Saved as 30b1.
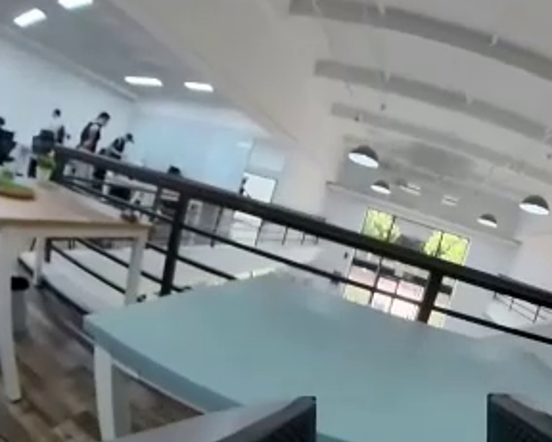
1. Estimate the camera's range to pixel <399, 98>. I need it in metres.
4.66 metres
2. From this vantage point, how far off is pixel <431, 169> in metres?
5.21 metres
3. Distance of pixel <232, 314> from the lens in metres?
0.74 metres
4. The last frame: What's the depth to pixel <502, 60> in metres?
2.53 metres
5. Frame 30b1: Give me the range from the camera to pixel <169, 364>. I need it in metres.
0.46 metres
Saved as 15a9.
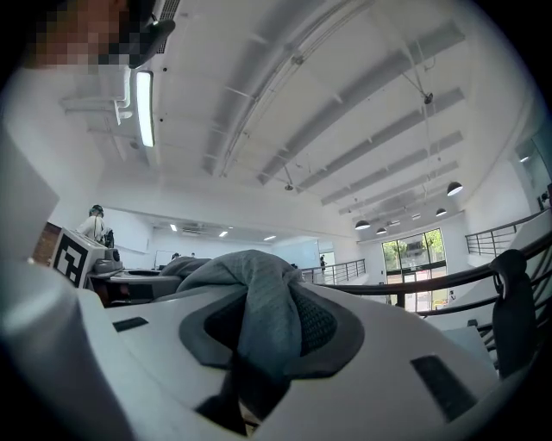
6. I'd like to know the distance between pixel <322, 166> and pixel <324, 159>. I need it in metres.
0.29 metres
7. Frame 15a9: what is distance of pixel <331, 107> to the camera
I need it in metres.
1.77 metres
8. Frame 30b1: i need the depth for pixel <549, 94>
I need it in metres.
2.61 metres
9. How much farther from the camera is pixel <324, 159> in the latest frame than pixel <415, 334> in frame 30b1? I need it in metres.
2.32 metres
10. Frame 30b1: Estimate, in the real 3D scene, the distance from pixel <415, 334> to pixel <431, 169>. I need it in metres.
5.28 metres
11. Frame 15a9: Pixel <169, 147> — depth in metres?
2.08 metres
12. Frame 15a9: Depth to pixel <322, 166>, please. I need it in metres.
3.43 metres
